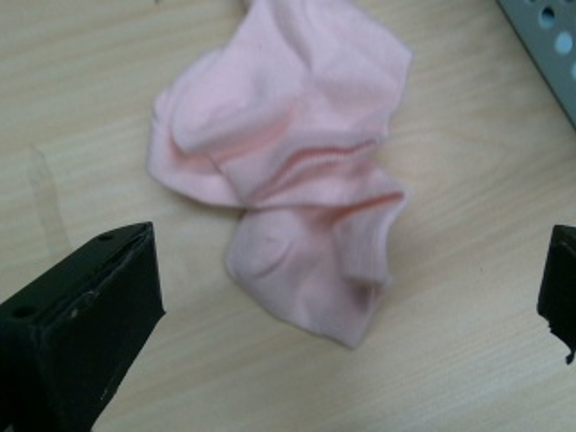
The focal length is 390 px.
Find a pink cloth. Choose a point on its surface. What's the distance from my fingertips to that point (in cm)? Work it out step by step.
Where the fingertips would meet: pixel (346, 242), depth: about 11.4 cm
Pink cloth: pixel (274, 112), depth: about 18.9 cm
Ahead = object depth - fingertip depth = 18.9 - 11.4 = 7.5 cm
Right of the fingertips: about -2.8 cm
Down from the fingertips: about -5.8 cm
Distance = sqrt(ahead^2 + right^2 + down^2) = sqrt(7.5^2 + (-2.8)^2 + (-5.8)^2) = 9.9 cm
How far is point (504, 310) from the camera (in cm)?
17.3
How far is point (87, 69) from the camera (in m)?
0.194
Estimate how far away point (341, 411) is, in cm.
16.2
